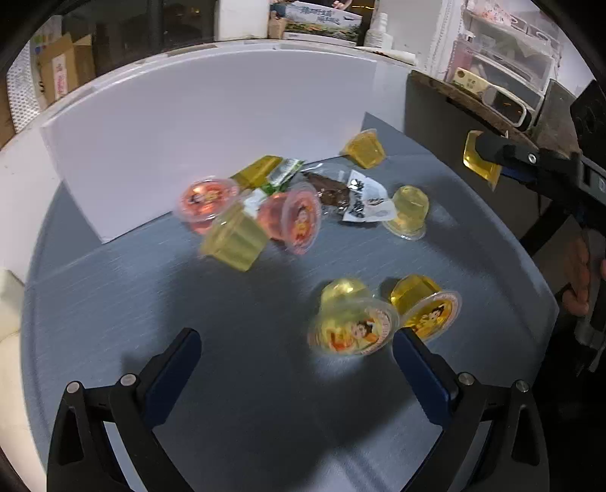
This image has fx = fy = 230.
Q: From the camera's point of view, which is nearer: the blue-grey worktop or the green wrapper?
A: blue-grey worktop
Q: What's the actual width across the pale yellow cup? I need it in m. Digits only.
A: 0.035
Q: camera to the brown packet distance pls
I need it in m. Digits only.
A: 0.181
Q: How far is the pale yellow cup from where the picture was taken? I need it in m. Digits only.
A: 0.132
